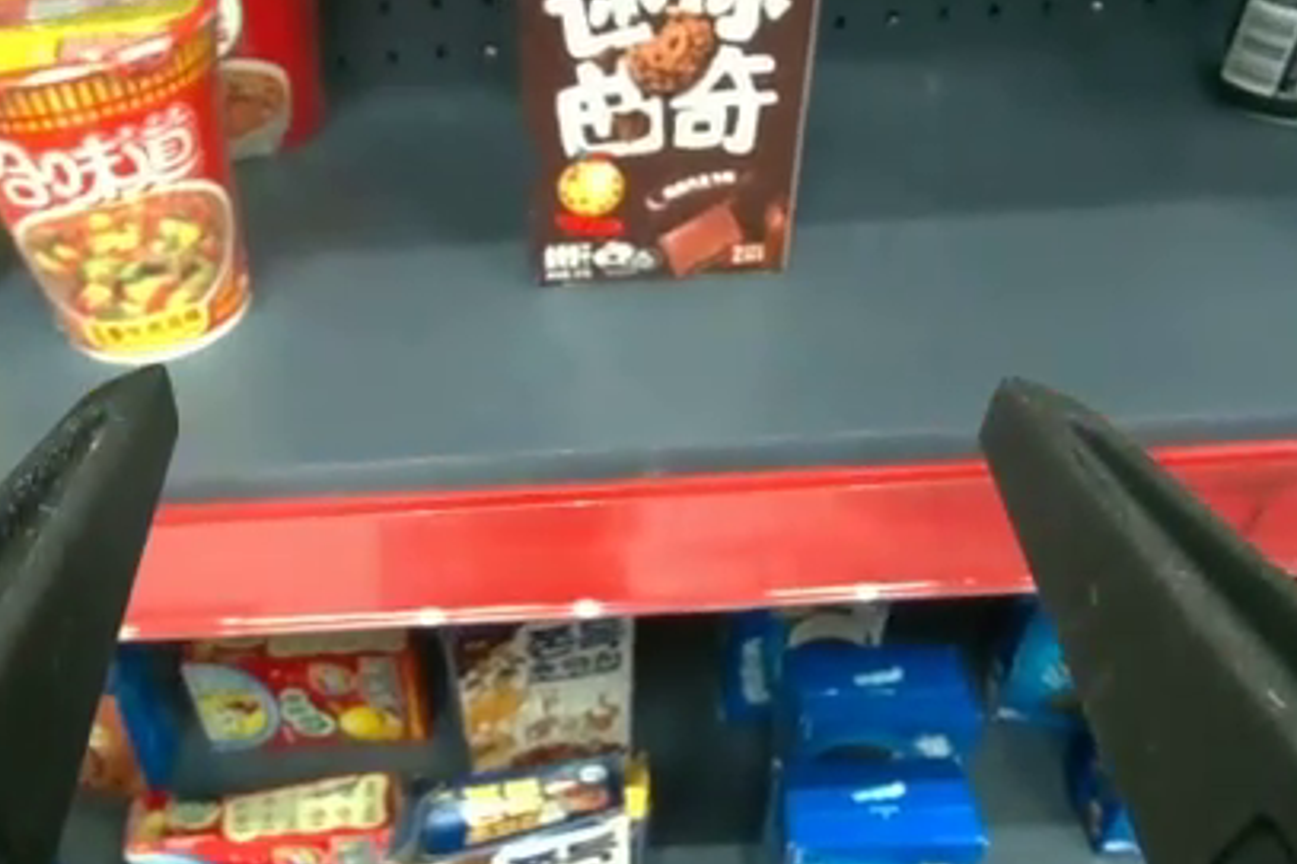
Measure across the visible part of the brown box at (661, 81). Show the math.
True size ≈ 8.9 cm
Edges: (524, 81), (807, 81)
Size in the image = 807 - 524 = 283 px
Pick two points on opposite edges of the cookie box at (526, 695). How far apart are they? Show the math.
True size ≈ 10.3 cm
Edges: (460, 699), (628, 689)
Size in the image = sqrt((628 - 460)^2 + (699 - 689)^2) = 168 px
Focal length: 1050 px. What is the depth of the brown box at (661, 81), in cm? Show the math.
Depth = focal length * true size / size in the image = 1050 * 8.9 / 283 = 33.0 cm
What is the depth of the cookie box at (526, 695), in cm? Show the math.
Depth = focal length * true size / size in the image = 1050 * 10.3 / 168 = 64.4 cm
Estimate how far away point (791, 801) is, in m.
0.526
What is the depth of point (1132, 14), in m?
0.508
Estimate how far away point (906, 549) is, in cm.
30.6
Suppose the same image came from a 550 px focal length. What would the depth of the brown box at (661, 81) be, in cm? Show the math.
Depth = focal length * true size / size in the image = 550 * 8.9 / 283 = 17.3 cm
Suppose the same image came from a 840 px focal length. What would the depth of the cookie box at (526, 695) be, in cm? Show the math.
Depth = focal length * true size / size in the image = 840 * 10.3 / 168 = 51.5 cm
